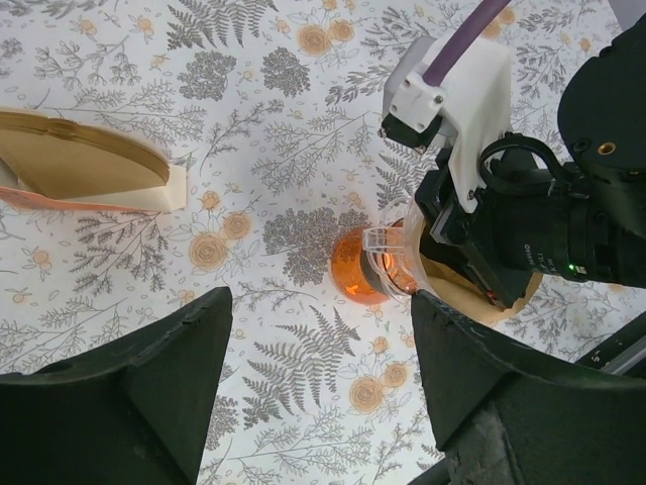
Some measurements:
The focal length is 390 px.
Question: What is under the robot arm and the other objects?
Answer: A white cloth with a floral and fern pattern is under them.

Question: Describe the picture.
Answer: A robot arm reaches over a clear and orange see-through object on a flower-patterned surface, with a holder of brown paper filters at the left.

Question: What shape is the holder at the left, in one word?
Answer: Wedge

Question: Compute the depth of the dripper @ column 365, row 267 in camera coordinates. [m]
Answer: About 0.375 meters.

